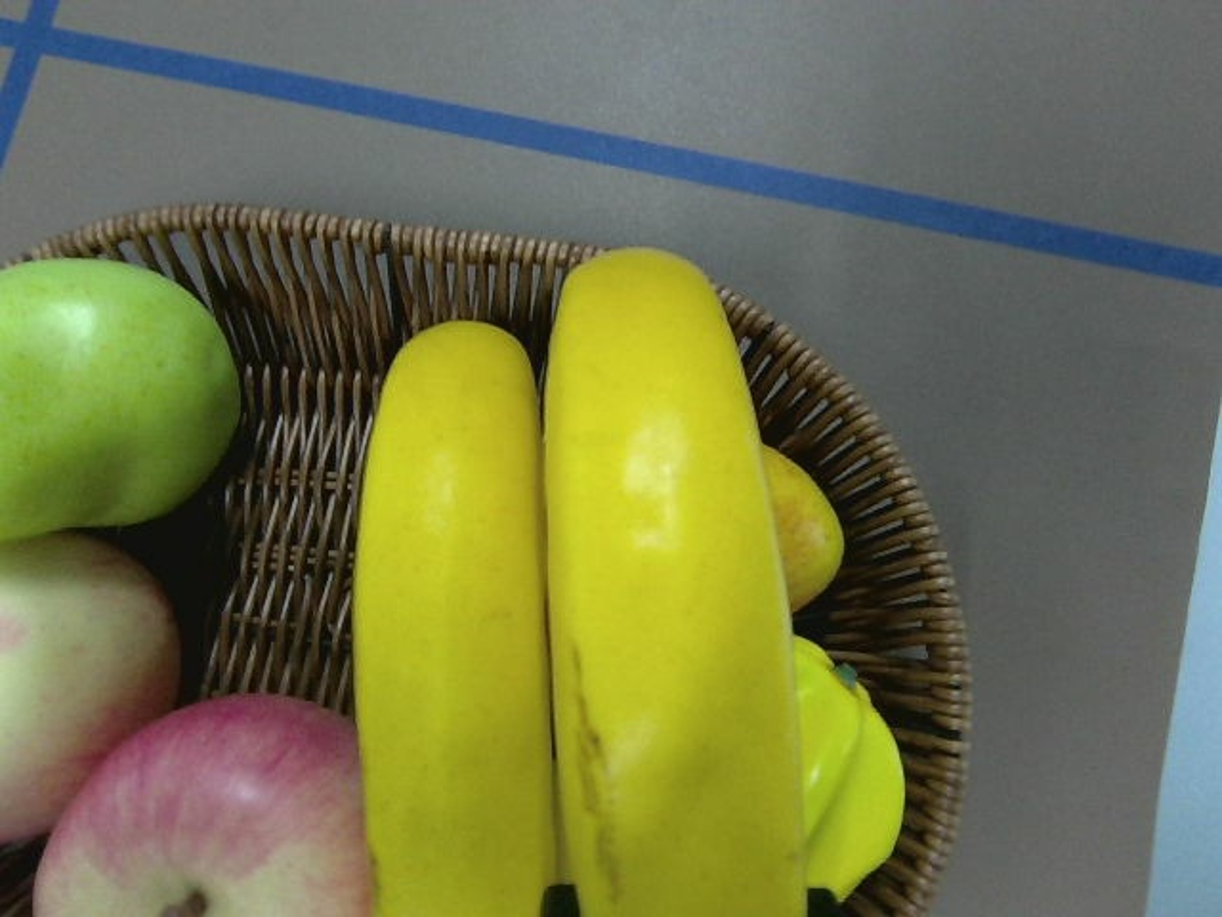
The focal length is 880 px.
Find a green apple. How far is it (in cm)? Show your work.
Pixel: (121, 400)
Edges: (120, 262), (120, 524)
Size in pixels = 524 - 262 = 262 px
True size ≈ 6.7 cm
Depth = focal length * true size / size in pixels = 880 * 6.7 / 262 = 22.5 cm
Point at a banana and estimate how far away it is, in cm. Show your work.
Pixel: (673, 658)
Edges: (549, 593), (781, 577)
Size in pixels = sqrt((781 - 549)^2 + (593 - 577)^2) = 233 px
True size ≈ 4.0 cm
Depth = focal length * true size / size in pixels = 880 * 4.0 / 233 = 15.1 cm
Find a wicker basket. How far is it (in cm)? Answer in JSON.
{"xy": [316, 297], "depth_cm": 25.7}
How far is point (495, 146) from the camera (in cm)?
28.9
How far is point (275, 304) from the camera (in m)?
0.261
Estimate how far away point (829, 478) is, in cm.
23.9
